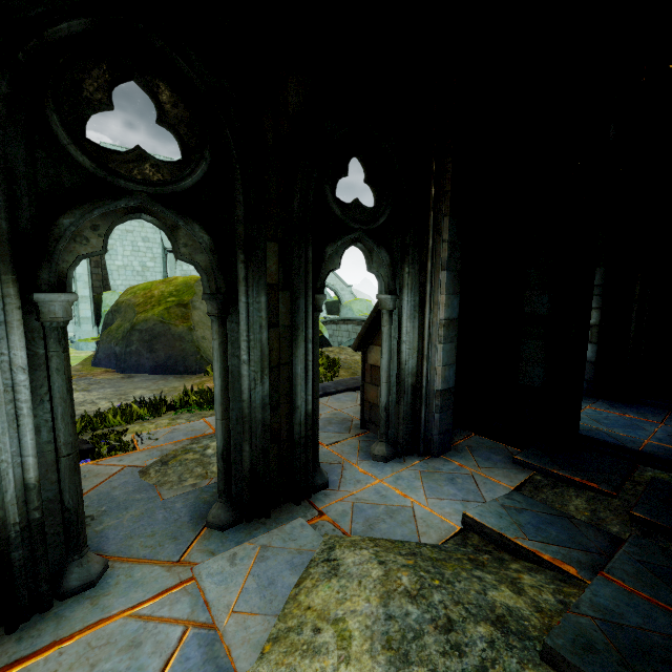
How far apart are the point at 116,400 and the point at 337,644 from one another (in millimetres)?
8283

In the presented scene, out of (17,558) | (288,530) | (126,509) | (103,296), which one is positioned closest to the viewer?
(17,558)

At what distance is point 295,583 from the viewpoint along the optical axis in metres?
2.59

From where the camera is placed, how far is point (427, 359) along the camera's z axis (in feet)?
14.9

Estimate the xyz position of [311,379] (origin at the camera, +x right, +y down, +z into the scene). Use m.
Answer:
(-0.26, 0.46, 3.56)

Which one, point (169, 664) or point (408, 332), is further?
point (408, 332)

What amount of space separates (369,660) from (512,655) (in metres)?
0.77

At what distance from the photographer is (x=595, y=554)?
110 inches

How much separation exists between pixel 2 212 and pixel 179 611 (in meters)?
2.84

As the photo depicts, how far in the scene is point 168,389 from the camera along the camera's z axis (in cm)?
922

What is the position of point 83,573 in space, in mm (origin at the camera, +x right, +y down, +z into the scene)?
(-1895, 1785, 2521)

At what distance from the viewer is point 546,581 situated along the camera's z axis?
2455mm

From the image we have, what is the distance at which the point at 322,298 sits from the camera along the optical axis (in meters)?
3.61

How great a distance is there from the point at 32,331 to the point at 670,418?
9379mm

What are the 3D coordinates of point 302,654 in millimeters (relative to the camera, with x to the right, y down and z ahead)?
(-197, 1895, 1998)

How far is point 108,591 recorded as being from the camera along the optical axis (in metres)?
2.51

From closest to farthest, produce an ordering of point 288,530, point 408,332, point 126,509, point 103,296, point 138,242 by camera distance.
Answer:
point 288,530
point 126,509
point 408,332
point 103,296
point 138,242

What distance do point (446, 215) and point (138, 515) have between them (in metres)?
4.82

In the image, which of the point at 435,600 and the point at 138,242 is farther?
the point at 138,242

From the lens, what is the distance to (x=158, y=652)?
82.3 inches

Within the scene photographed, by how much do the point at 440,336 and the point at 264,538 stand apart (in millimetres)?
3069

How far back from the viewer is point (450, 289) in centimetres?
442

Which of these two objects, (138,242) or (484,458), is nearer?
(484,458)
